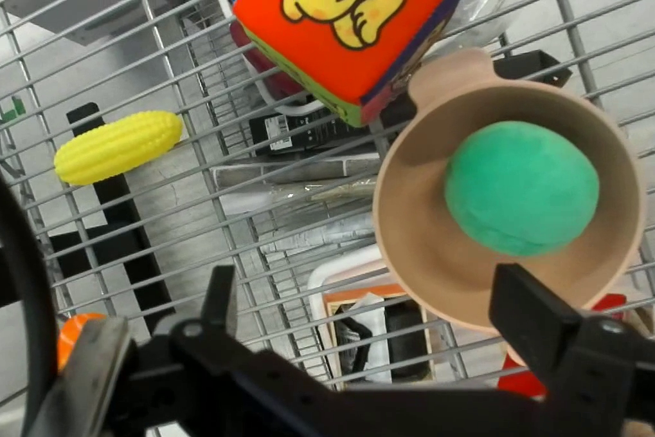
- the yellow corn toy grasp width: 0.031 meters
- the yellow corn toy z distance from camera: 0.291 meters
- more distant: the tan-pink bowl or the coloured cloth cube: the tan-pink bowl
- the yellow corn toy estimated length: 0.090 meters
